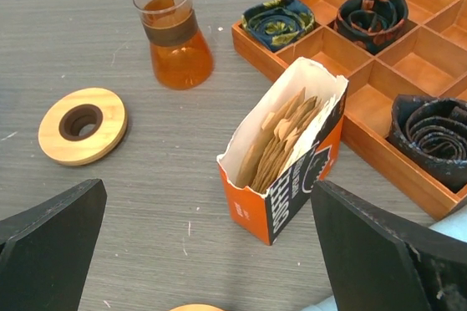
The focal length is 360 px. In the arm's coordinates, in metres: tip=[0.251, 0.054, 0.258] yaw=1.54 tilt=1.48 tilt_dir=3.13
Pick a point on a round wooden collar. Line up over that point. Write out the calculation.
Round wooden collar: pixel (93, 106)
Going straight down, the gripper lands at: (249, 307)
Error right in the image ≈ -0.195 m
Error up in the image ≈ 0.253 m
Image right, in the arm's axes = (cos(yaw), sin(yaw)) = (cos(1.54), sin(1.54)) = (0.031, 1.000)
Image up, in the arm's axes = (-sin(yaw), cos(yaw)) = (-1.000, 0.031)
Move = error right · image right + error up · image up = -0.195 · (0.031, 1.000) + 0.253 · (-1.000, 0.031) = (-0.259, -0.187) m
Goal = tip + move = (0.251, 0.054) + (-0.259, -0.187) = (-0.008, -0.133) m
Distance to move = √((-0.259)² + (-0.187)²) = 0.319 m
Lined up to begin with (within 0.02 m)? 0.319 ≥ 0.02, so no
